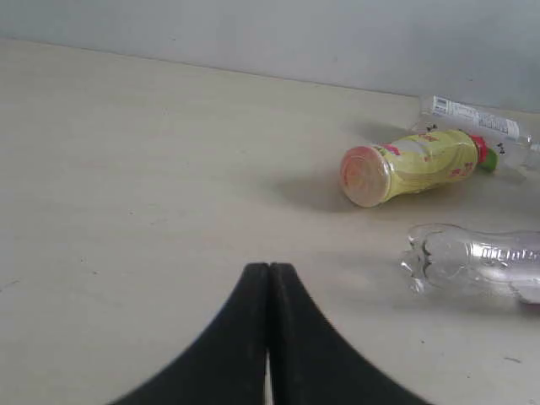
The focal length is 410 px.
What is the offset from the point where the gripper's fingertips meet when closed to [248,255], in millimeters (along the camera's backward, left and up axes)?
(-237, 19, -30)

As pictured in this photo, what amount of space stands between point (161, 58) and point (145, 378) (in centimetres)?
49.5

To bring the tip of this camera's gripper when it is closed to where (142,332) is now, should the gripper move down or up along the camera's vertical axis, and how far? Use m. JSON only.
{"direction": "down", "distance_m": 0.069}

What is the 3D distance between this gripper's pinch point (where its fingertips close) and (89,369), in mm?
196

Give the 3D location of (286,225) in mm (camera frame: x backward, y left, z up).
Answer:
(-396, -17, -40)

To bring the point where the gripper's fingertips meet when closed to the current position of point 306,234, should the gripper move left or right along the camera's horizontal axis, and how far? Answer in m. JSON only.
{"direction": "right", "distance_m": 0.034}

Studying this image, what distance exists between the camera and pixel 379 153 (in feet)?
1.346

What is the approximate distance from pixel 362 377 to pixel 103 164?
39.7 centimetres

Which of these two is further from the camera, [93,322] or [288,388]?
[93,322]

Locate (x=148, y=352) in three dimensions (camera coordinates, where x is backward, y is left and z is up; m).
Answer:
(-0.274, 0.078, -0.110)

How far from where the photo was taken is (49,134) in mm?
438

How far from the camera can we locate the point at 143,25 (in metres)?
0.601

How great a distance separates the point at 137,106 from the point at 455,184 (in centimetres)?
40.3

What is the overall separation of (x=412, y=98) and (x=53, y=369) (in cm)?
64.1

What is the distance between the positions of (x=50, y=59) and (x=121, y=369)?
0.469 m

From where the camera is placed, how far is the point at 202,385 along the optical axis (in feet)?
0.205

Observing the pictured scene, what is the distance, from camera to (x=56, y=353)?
0.861ft

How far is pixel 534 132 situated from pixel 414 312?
50.6cm

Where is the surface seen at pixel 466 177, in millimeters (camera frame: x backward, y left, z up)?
(-486, -230, 7)

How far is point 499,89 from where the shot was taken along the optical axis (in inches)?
28.18

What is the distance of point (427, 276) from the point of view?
372mm

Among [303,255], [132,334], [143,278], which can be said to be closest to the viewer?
[132,334]

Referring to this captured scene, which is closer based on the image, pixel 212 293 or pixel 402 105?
pixel 212 293

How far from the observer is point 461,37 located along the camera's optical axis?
64.8 centimetres

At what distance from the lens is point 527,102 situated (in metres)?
0.737

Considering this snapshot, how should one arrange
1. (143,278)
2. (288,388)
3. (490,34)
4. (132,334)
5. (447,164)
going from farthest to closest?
1. (490,34)
2. (447,164)
3. (143,278)
4. (132,334)
5. (288,388)

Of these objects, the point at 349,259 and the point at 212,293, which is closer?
the point at 212,293
